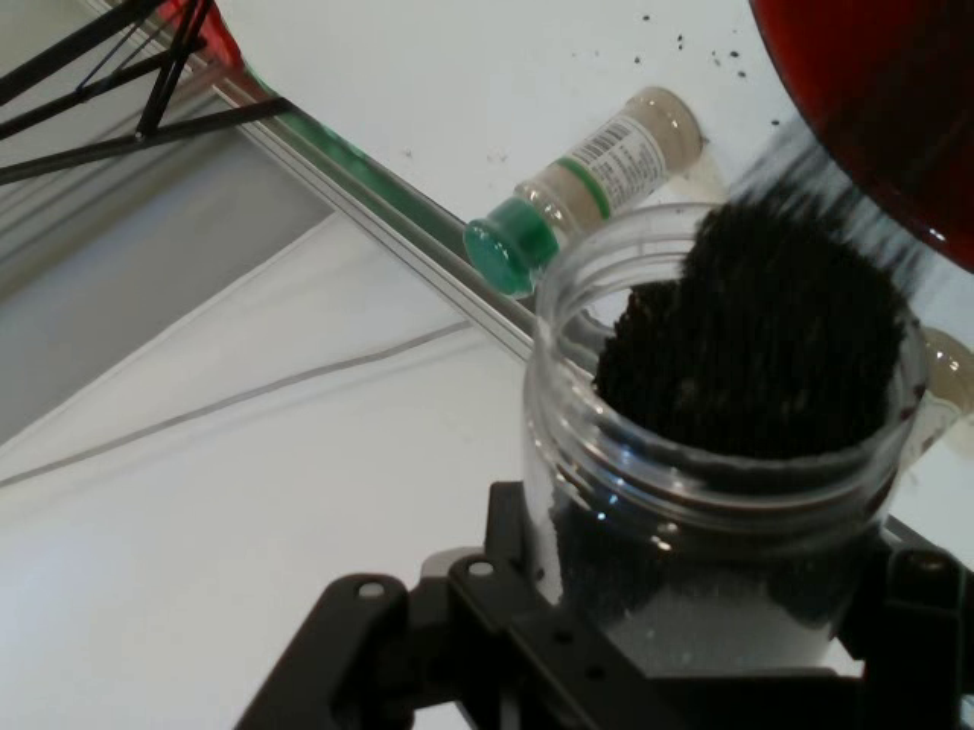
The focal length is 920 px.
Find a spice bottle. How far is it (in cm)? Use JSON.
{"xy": [650, 140], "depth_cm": 38.0}
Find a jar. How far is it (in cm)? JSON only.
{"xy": [716, 563], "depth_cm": 13.9}
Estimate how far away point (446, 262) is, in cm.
86.3
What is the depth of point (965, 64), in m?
0.233
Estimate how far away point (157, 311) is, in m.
1.038
